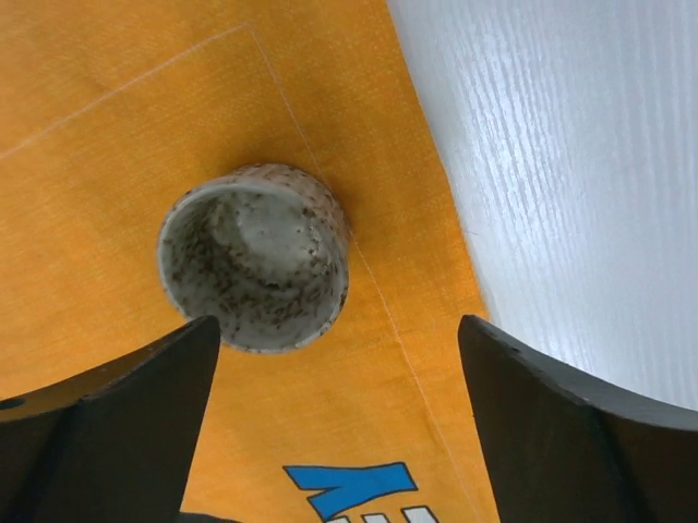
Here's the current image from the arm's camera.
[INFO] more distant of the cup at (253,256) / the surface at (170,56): the cup at (253,256)
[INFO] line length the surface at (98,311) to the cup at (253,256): 0.093m
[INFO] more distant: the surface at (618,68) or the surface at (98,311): the surface at (98,311)
